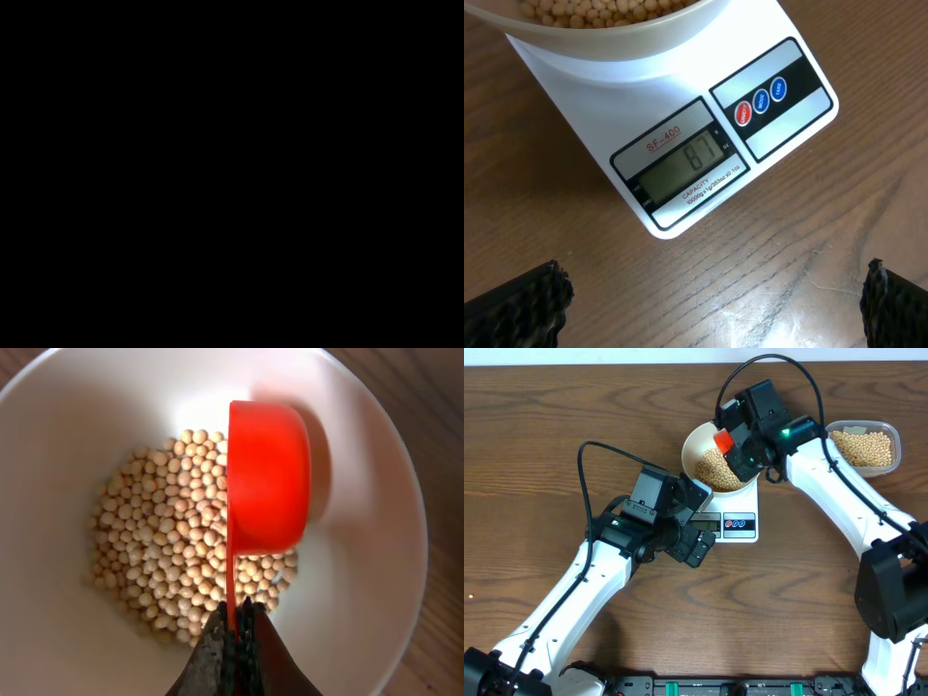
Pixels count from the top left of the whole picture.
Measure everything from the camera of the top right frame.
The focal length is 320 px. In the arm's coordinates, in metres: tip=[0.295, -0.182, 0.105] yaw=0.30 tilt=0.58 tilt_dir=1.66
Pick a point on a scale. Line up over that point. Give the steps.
Scale: pixel (794, 116)
Where the gripper would land: (692, 244)
Gap right in the picture ~ 0.065 m
Gap up in the picture ~ 0.085 m
Picture right, in the arm's axes = (cos(yaw), sin(yaw)) = (cos(0.30), sin(0.30)) = (0.955, 0.296)
Picture up, in the arm's axes = (-sin(yaw), cos(yaw)) = (-0.296, 0.955)
Move = gap right * picture right + gap up * picture up = 0.065 * (0.955, 0.296) + 0.085 * (-0.296, 0.955) = (0.037, 0.100) m
Target = tip + move = (0.295, -0.182) + (0.037, 0.100) = (0.332, -0.082) m
Distance to move = sqrt(0.037**2 + 0.100**2) = 0.107 m
Lined up before the move (within 0.02 m)? 0.107 >= 0.02, so no
